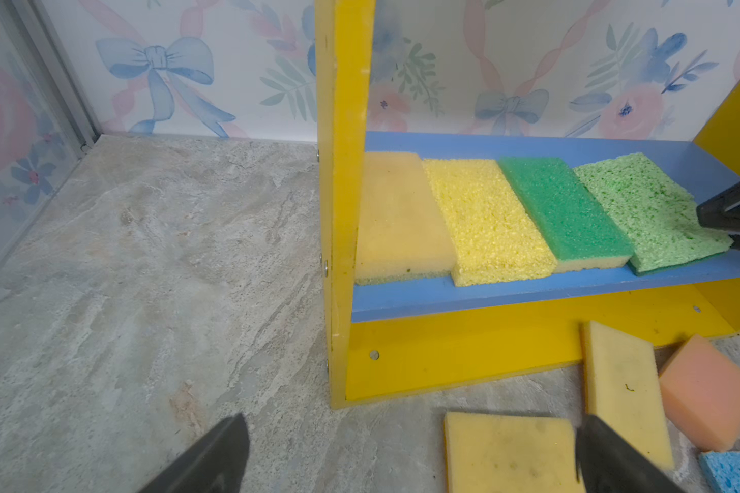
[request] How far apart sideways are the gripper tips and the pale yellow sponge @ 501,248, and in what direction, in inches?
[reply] Right: 2.6in.
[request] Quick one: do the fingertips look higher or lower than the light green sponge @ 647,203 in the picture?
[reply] Lower.
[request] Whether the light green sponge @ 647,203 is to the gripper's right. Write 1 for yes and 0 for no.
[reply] 1
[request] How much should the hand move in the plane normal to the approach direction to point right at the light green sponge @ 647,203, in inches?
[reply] Right: 8.5in, then down: 0.9in.
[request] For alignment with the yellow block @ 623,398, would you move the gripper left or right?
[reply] Right.
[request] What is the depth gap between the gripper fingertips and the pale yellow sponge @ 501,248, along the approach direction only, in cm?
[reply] About 15.1cm.
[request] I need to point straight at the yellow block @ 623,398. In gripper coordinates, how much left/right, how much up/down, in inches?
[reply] Right: 8.2in, then down: 7.4in.
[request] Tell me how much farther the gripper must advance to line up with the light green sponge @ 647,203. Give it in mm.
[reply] About 221mm.
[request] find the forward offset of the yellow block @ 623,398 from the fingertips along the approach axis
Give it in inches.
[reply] About 6.5in.
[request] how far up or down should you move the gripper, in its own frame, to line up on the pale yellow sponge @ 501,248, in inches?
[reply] Down: 1.0in.
